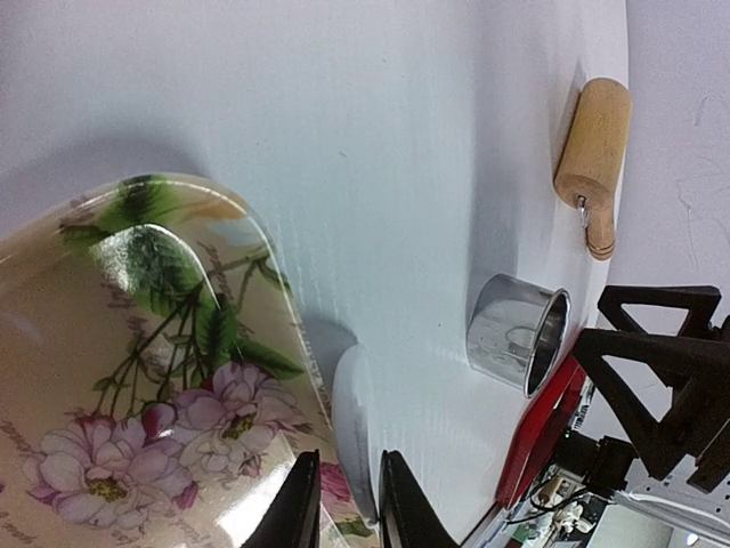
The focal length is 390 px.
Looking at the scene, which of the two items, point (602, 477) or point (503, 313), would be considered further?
point (602, 477)

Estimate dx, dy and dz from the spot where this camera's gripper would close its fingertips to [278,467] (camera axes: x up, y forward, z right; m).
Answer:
(-0.009, 0.012, -0.024)

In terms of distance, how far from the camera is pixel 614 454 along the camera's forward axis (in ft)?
1.370

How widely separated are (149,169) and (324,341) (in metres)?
0.067

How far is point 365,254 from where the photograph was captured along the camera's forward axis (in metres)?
0.113

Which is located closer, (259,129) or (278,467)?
(259,129)

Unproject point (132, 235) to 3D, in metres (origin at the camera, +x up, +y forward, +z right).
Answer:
(0.006, 0.063, -0.041)

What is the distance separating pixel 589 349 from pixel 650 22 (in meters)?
0.523

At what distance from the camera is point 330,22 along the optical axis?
0.082 meters

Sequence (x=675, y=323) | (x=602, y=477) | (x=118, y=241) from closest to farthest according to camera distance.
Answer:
1. (x=118, y=241)
2. (x=602, y=477)
3. (x=675, y=323)

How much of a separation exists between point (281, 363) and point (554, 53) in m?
0.224

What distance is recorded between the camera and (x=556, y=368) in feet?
1.240

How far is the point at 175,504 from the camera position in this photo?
81mm

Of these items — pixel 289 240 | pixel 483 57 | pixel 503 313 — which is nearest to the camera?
pixel 289 240

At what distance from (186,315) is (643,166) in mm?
606

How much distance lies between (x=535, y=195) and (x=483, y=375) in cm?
10.6

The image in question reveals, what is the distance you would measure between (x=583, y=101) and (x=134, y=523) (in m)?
0.313

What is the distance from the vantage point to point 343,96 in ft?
0.300

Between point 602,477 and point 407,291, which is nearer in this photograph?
point 407,291

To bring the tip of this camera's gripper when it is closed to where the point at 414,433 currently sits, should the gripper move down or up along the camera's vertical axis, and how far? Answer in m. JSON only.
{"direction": "down", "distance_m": 0.025}

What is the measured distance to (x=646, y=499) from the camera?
13.35 inches

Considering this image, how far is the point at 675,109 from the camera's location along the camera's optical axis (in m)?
0.380

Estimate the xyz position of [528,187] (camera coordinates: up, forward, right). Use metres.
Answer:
(0.042, 0.191, 0.093)

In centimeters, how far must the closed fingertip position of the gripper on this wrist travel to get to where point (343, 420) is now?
1.4

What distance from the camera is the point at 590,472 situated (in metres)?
0.431

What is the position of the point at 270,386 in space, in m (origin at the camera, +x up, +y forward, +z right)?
(-0.030, 0.092, -0.021)

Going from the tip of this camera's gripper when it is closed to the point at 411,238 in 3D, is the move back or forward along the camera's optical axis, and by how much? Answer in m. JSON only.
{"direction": "forward", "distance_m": 0.033}
